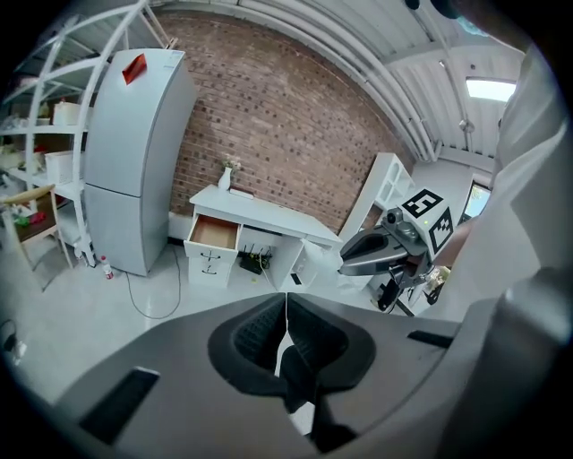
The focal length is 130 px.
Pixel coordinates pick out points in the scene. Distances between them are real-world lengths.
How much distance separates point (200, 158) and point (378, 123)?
2.41m

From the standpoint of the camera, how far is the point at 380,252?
0.18 m

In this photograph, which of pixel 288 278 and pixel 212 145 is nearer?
pixel 212 145

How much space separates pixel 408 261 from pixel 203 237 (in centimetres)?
109.1

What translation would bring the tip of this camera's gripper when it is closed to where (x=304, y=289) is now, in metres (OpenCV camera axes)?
(0.191, 0.695, 1.470)

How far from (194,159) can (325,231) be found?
61.13 inches

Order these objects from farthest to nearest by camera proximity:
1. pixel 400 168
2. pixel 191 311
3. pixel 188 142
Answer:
pixel 400 168 > pixel 188 142 > pixel 191 311

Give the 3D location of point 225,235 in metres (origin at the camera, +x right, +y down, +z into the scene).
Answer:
(-0.496, 0.054, 1.001)

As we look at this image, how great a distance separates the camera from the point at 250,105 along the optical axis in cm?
104.0

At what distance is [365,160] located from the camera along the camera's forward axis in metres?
1.74

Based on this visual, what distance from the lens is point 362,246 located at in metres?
0.23

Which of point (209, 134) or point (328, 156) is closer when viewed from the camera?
point (209, 134)

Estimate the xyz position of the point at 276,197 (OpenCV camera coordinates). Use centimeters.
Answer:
(-14.8, -36.5, 158.0)

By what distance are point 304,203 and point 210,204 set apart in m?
1.19

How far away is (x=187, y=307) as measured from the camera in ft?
2.78

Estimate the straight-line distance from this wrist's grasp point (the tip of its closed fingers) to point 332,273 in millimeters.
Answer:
101

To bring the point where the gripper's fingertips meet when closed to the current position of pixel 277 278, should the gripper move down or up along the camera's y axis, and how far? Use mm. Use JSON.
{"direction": "down", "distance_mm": 517}

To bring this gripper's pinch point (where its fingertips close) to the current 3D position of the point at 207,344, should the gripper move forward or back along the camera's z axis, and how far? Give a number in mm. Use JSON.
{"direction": "back", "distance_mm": 65}

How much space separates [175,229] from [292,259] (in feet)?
4.49

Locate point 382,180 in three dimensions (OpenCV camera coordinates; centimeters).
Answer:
(127.7, -65.0, 157.2)

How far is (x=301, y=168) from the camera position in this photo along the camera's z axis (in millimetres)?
1515

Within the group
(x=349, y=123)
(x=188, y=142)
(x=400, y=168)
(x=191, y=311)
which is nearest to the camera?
(x=191, y=311)

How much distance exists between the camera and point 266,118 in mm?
1149

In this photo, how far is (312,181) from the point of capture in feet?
5.36

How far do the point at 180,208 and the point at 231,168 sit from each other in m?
0.73

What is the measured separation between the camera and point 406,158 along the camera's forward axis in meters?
1.99

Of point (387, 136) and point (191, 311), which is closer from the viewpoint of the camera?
point (191, 311)
